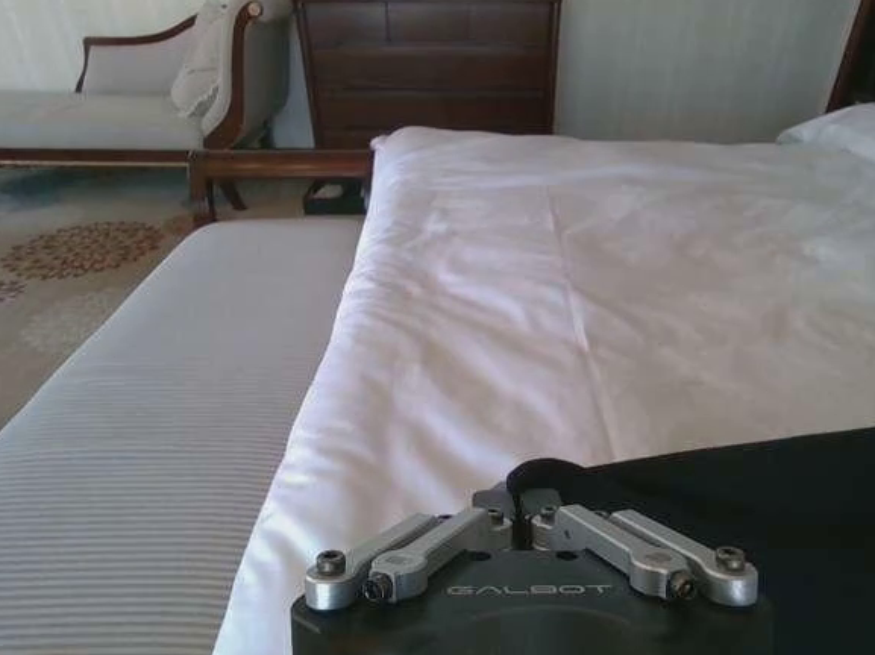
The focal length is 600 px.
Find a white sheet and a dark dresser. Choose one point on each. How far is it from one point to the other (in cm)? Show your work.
White sheet: pixel (589, 302), depth ≈ 75.1 cm
Dark dresser: pixel (461, 59), depth ≈ 264.7 cm
Offset in the image plane ≈ 128.9 cm
Depth offset = 264.7 − 75.1 = 189.6 cm
Straight-line distance = √(offset in the image plane² + depth offset²) = √(128.9² + 189.6²) = 229.3 cm
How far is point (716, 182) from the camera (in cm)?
114.9
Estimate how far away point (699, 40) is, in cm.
303.6
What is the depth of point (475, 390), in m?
0.61
